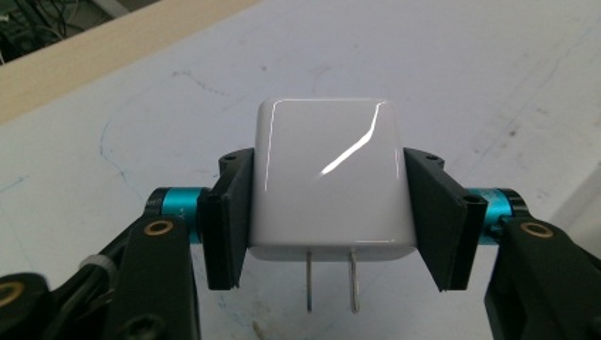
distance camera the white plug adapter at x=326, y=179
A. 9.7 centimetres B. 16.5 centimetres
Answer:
A
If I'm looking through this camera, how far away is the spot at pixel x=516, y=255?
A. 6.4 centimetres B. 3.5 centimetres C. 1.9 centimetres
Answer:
A
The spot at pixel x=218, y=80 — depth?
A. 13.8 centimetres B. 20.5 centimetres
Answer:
B
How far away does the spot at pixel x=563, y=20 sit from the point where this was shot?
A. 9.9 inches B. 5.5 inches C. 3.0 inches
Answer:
A
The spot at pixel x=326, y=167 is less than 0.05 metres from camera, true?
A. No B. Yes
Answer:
A
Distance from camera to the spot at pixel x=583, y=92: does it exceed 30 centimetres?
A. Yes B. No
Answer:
B
